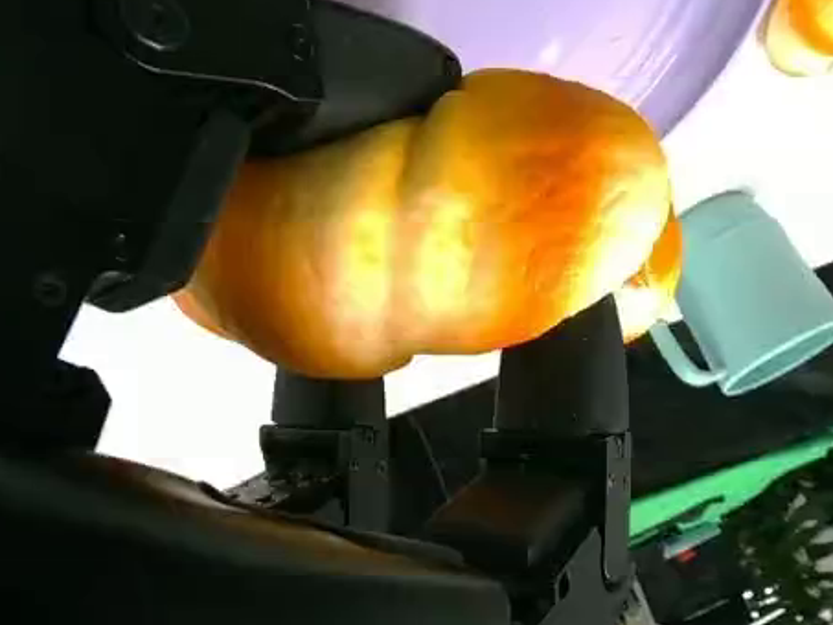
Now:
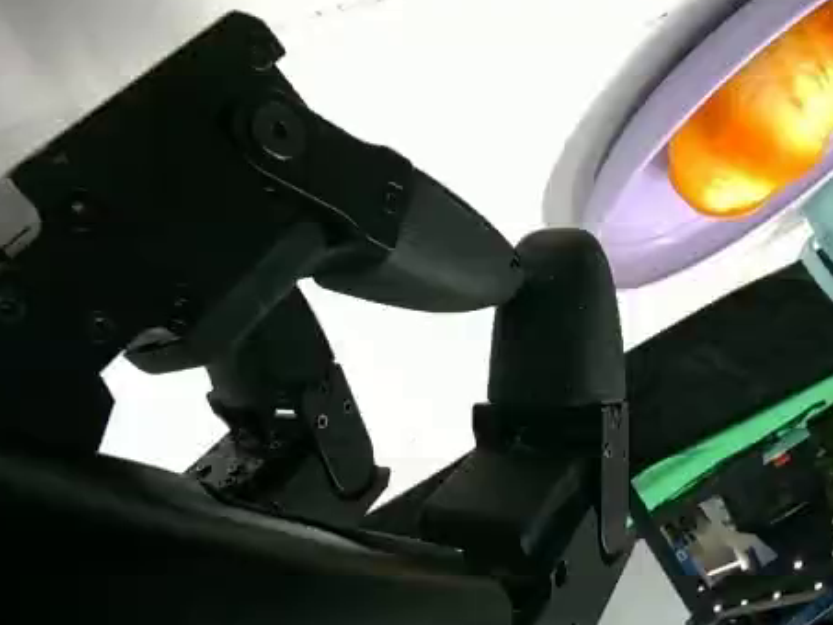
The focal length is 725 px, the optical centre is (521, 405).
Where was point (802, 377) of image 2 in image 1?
[693, 467]
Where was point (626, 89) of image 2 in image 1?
out of view
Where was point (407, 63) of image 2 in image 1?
out of view
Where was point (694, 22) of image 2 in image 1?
out of view
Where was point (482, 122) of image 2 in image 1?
out of view
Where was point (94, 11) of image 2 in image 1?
out of view
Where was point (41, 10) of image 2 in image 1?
out of view
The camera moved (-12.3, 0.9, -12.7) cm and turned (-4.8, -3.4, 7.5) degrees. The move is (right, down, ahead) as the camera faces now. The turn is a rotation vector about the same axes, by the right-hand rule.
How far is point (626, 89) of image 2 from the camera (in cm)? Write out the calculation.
Match in image 1: out of view, so can't triangulate
Depth by eye ~ 25.4 cm
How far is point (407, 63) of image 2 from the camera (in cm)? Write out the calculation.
Match in image 1: out of view, so can't triangulate
Depth by eye ~ 19.0 cm
